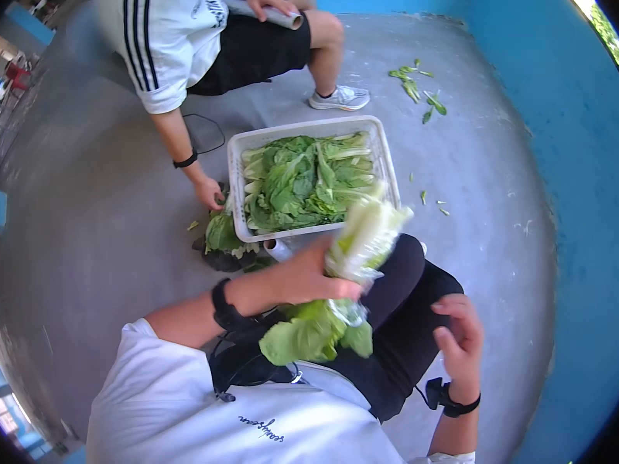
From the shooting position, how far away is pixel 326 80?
0.780m

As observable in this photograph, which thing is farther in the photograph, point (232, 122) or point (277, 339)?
point (232, 122)

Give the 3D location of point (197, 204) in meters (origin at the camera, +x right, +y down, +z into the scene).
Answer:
(-0.519, -0.123, 1.023)

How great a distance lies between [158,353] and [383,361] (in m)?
0.435

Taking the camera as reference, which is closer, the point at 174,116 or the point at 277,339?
the point at 277,339

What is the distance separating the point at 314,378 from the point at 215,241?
0.548 meters

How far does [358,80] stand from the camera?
3.433 feet

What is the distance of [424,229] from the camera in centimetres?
101.2

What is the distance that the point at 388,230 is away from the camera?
0.223m

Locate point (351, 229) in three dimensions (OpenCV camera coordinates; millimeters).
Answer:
(40, -3, 227)

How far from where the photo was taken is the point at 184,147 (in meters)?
0.533

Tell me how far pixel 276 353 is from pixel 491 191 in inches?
54.73

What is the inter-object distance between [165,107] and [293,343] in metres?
0.527

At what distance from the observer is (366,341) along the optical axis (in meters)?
0.296

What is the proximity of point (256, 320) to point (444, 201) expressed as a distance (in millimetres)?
1069

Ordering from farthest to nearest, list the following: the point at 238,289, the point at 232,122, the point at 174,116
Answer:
1. the point at 232,122
2. the point at 174,116
3. the point at 238,289

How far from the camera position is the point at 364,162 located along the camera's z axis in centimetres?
84.8

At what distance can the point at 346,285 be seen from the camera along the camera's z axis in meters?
0.246

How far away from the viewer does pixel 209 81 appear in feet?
1.776

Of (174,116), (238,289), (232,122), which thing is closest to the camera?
(238,289)

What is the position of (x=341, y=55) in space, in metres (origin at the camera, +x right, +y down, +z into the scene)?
(0.112, -0.580, 0.627)

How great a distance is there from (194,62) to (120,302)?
1.293 m
